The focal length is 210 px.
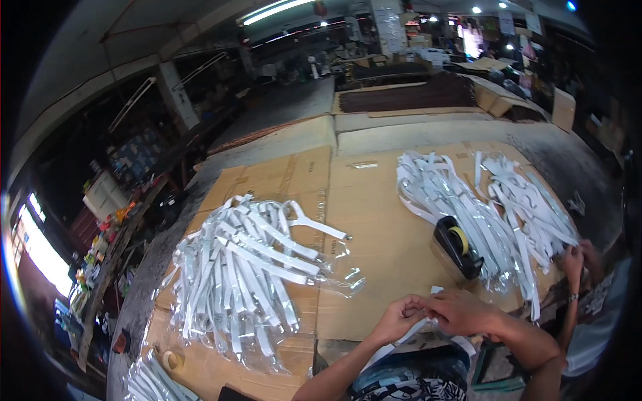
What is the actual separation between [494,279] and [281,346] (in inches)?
23.72

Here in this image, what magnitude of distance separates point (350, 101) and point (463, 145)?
1007mm

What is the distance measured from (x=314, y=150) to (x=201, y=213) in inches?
28.82

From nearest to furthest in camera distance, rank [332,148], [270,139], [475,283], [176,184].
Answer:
[475,283] → [332,148] → [270,139] → [176,184]

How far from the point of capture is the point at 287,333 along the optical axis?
45.9cm

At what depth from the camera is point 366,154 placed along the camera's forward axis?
3.228 ft

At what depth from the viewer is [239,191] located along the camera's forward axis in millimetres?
1040

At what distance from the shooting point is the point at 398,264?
551mm

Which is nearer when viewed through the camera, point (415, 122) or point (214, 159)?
point (415, 122)

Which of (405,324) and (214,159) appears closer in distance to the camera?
(405,324)

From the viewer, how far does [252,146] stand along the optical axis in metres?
1.488

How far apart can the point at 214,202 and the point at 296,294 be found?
783 mm

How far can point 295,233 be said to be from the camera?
71.3cm

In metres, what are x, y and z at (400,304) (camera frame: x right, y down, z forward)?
(0.140, 0.187, 0.329)

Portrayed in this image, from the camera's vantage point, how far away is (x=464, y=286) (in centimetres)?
41.6

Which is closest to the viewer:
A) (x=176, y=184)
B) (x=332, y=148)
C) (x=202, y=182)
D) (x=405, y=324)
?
(x=405, y=324)

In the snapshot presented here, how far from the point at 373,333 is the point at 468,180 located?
701 mm

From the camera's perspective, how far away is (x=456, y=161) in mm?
768

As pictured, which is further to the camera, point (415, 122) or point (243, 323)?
point (415, 122)

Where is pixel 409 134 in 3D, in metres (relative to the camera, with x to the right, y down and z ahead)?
(0.461, -0.381, 1.019)

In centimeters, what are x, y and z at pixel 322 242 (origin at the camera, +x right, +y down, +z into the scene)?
(-0.8, 12.8, 67.1)

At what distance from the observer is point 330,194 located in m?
0.836

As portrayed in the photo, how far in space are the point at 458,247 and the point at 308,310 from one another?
435mm
